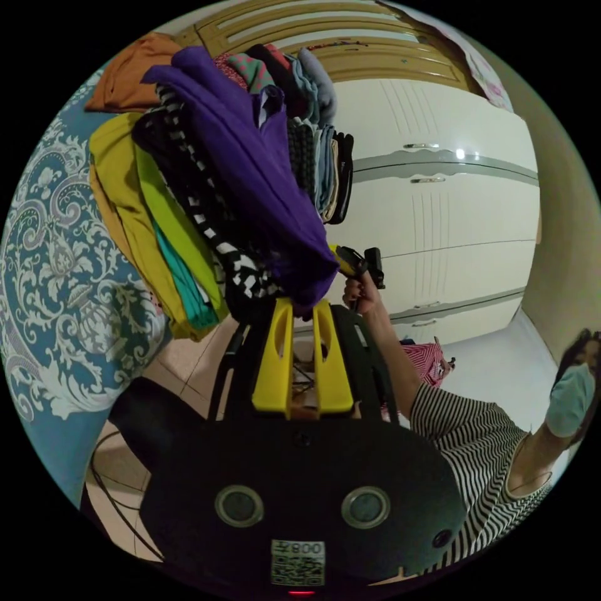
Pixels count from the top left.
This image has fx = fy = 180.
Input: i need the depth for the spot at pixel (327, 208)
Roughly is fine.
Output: The spot at pixel (327, 208) sits about 51 cm away.
